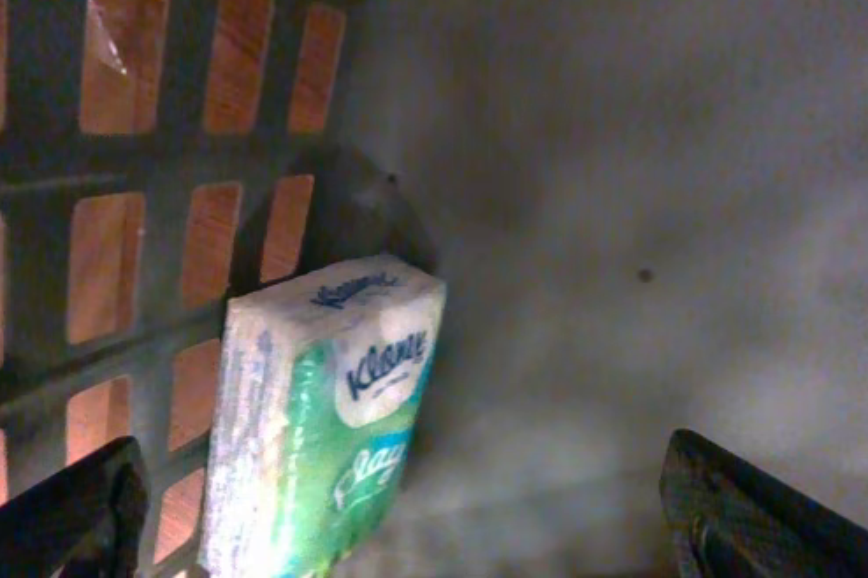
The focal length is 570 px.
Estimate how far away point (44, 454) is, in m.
0.097
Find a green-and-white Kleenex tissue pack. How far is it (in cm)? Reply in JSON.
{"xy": [327, 355], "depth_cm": 11.3}
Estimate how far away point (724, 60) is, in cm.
11.4
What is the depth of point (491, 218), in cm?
14.1
